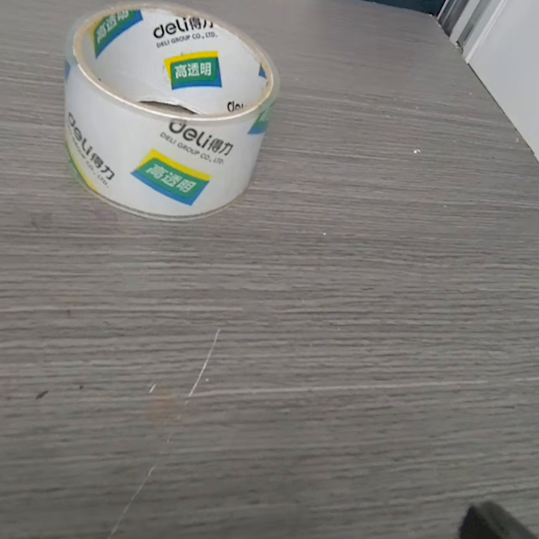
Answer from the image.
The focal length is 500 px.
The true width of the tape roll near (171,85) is 81 millimetres.
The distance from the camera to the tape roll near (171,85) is 264 millimetres.
